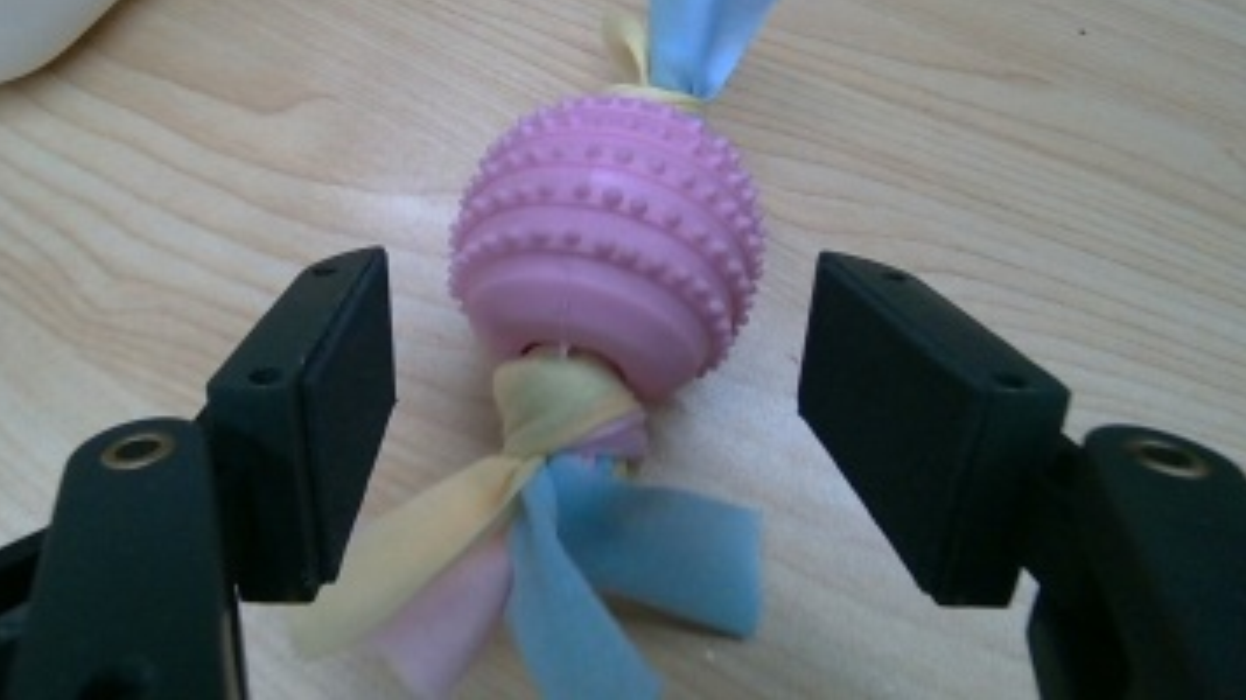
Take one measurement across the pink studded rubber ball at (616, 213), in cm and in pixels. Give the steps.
True size: about 4.0 cm
Edges: (577, 349), (649, 104)
Size in the image = sqrt((649 - 577)^2 + (349 - 104)^2) = 255 px
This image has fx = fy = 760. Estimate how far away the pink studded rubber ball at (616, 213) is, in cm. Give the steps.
Depth = focal length * true size / size in the image = 760 * 4.0 / 255 = 11.9 cm
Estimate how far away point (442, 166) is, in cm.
18.8
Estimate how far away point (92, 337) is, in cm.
16.8
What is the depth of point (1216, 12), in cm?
21.1
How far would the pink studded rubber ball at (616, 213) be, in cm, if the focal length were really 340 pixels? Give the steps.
Depth = focal length * true size / size in the image = 340 * 4.0 / 255 = 5.3 cm
